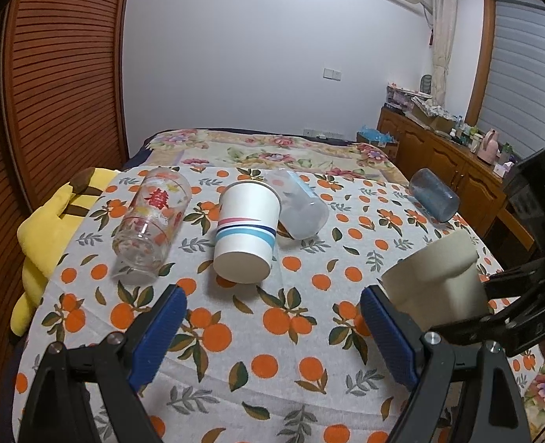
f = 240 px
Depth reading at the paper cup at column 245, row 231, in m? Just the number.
0.205
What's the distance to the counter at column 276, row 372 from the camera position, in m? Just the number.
0.160
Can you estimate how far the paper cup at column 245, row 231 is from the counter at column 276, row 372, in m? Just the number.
0.120
